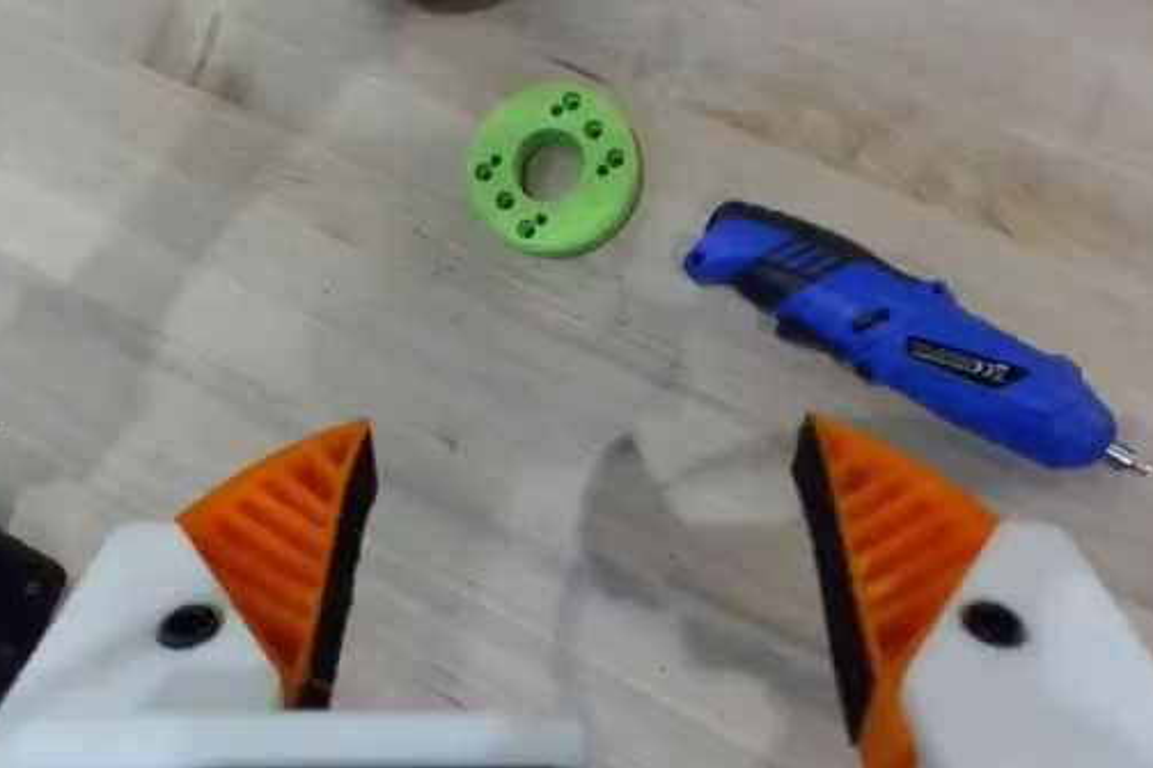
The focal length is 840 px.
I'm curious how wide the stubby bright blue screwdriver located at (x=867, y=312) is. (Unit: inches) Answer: 1.9 inches
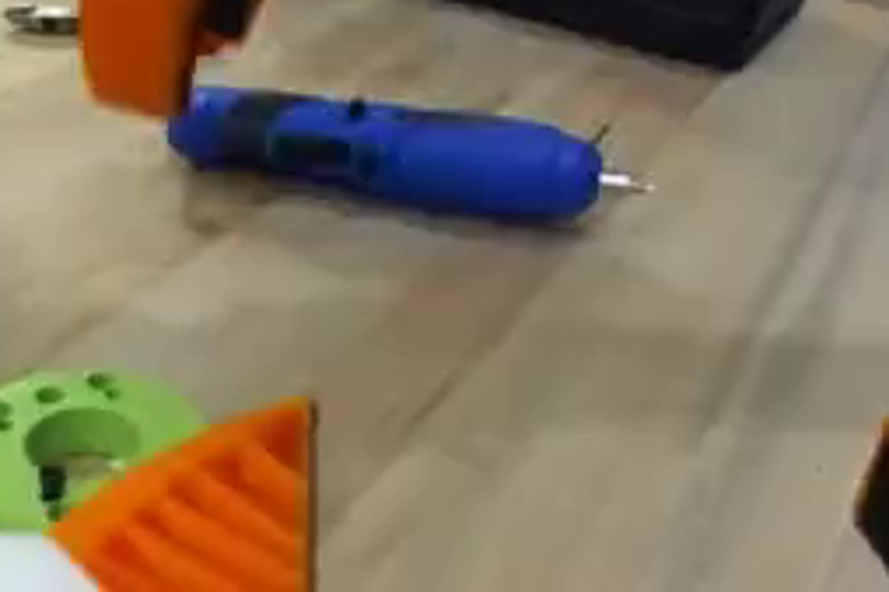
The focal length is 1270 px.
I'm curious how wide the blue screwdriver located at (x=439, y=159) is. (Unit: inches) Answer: 1.7 inches
